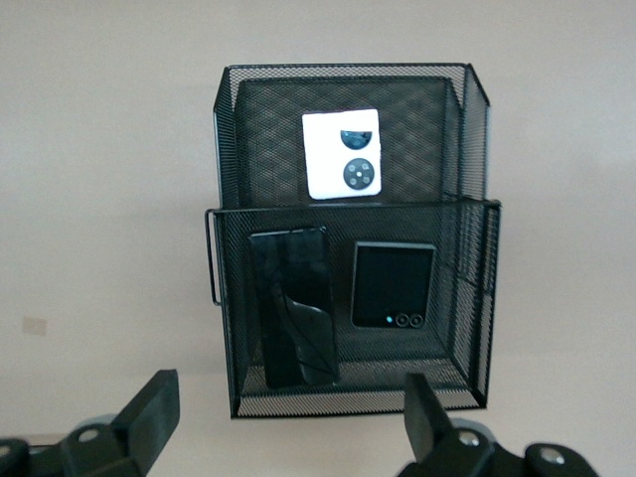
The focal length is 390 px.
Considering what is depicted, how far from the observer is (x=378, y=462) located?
21.92 inches

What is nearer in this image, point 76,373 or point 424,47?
point 424,47

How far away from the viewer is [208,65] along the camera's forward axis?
0.443 meters

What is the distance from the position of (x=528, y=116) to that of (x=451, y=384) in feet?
1.088

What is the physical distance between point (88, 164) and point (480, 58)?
1.593 ft

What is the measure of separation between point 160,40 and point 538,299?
1.886ft

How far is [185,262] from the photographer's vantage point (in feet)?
1.601

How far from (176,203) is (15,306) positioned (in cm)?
25.3

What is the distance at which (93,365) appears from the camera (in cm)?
51.1

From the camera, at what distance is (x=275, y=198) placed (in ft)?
1.555

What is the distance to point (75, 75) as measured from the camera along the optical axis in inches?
17.34

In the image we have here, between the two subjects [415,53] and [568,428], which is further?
[568,428]

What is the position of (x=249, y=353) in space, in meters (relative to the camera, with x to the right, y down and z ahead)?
(-0.076, 0.123, 0.416)

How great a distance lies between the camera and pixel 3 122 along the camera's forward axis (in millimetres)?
448

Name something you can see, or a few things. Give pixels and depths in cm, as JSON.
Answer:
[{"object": "long glossy black slab phone", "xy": [293, 306], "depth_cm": 36.0}, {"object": "squarish black folded phone", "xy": [393, 285], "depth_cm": 35.7}]

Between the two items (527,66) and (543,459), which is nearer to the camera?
(543,459)

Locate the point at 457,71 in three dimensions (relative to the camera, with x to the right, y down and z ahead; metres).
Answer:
(0.161, -0.199, 0.450)

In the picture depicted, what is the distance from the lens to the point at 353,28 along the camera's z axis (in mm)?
441
